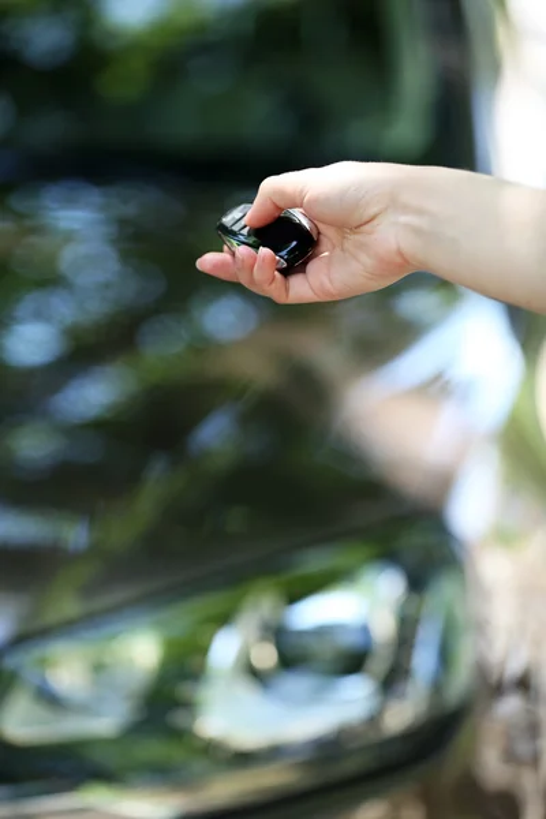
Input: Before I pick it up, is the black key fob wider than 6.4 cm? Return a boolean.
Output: False
